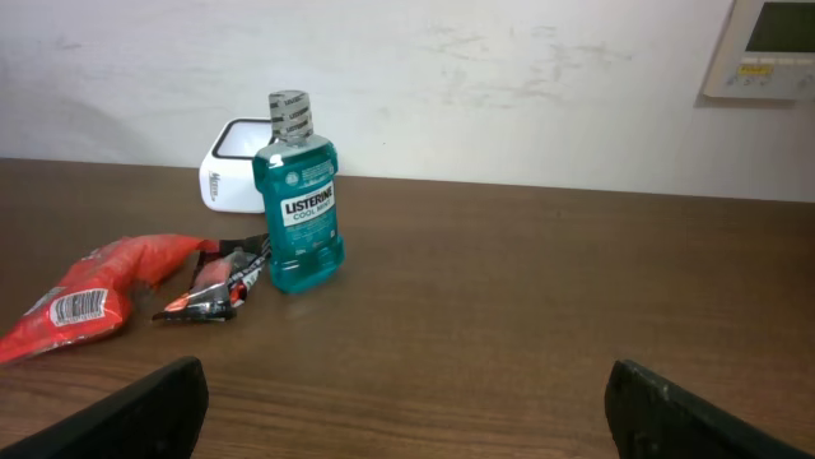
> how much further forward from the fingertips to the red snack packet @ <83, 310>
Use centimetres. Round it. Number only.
17
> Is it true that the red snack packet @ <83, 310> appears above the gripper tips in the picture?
yes
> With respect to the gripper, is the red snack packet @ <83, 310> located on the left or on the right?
left
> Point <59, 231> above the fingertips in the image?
yes
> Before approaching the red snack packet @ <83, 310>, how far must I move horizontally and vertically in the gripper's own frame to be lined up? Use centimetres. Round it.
23 to the left, 10 down
